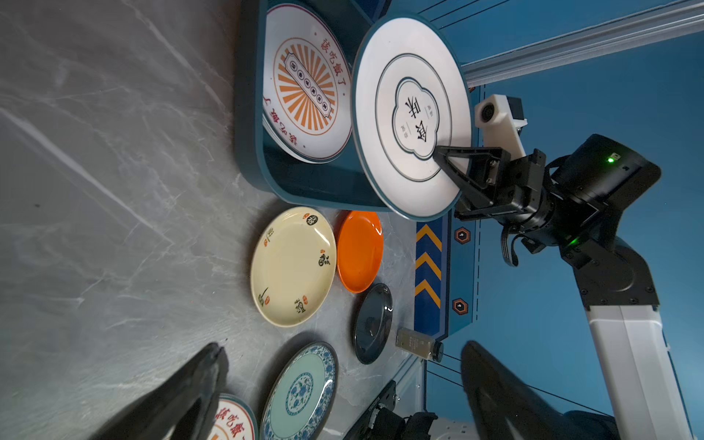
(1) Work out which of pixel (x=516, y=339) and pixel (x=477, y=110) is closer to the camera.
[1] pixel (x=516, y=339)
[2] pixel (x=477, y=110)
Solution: [2]
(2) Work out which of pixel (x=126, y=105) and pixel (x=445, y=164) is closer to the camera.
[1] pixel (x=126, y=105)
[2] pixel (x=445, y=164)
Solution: [1]
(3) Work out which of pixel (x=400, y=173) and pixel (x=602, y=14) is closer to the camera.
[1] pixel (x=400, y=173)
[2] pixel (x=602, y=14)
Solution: [1]
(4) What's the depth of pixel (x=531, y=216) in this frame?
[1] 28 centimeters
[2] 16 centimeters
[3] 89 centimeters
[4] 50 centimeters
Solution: [1]
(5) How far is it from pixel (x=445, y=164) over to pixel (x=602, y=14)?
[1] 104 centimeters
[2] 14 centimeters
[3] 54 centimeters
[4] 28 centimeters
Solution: [3]
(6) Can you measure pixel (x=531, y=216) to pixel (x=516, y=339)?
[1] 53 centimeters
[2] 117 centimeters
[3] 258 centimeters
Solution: [1]
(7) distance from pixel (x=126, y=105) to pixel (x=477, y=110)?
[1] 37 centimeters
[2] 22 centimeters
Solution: [1]
